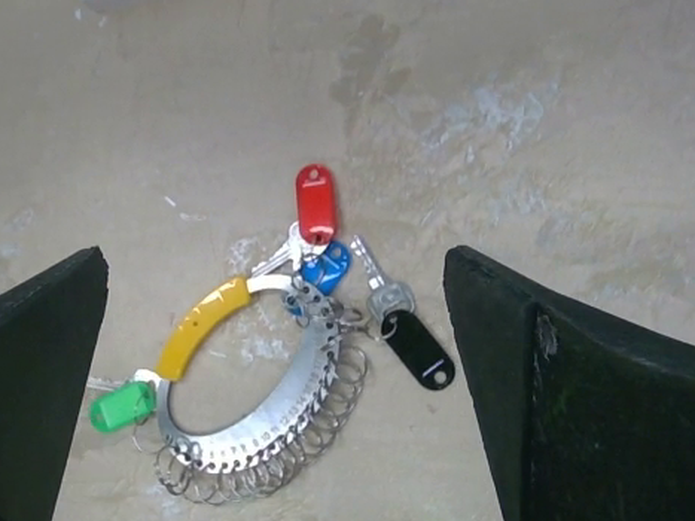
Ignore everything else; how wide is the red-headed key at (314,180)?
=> 0.023 m
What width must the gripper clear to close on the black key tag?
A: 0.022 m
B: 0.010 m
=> A
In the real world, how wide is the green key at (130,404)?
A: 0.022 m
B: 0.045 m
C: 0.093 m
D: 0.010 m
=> A
